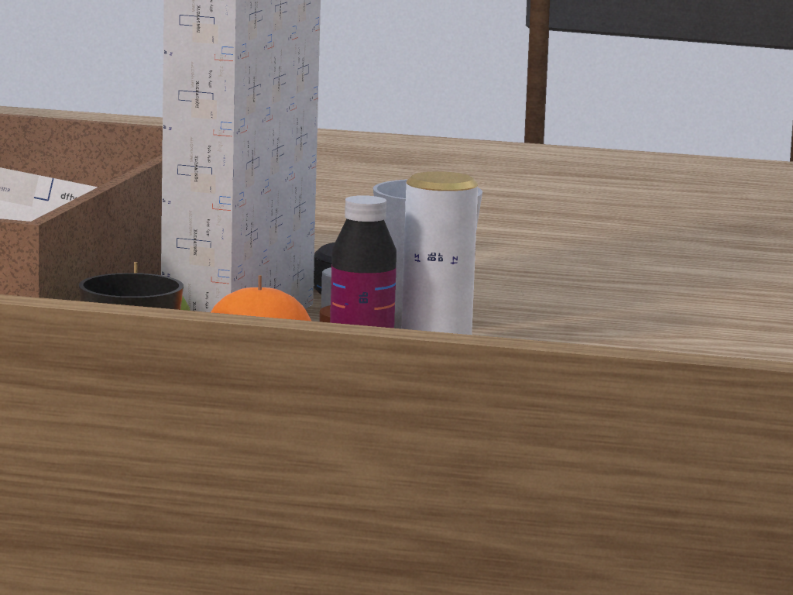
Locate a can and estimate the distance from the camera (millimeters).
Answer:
[439,252], 1841 millimeters

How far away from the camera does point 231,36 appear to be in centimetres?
178.4

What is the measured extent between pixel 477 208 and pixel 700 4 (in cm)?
157.4

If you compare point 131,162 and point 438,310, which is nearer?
point 438,310

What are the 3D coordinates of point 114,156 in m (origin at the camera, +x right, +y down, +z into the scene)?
(-0.238, -0.119, 2.111)

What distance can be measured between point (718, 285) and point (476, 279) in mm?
205

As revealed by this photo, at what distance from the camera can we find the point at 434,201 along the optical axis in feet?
6.013

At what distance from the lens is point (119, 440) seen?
136.7cm

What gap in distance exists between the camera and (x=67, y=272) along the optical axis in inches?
69.94

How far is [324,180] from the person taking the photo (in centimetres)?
251.6

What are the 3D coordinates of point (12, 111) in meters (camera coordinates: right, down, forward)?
(-0.435, -0.210, 2.842)

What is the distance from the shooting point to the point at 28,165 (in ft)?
6.994

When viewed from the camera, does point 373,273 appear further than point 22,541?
Yes

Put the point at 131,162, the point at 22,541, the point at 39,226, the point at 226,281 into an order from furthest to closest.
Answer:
the point at 131,162 > the point at 226,281 > the point at 39,226 > the point at 22,541

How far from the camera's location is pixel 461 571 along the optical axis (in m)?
1.342

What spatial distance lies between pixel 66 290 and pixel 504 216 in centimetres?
68.9

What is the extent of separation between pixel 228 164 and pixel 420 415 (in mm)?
522

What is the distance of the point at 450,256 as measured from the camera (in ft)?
6.046
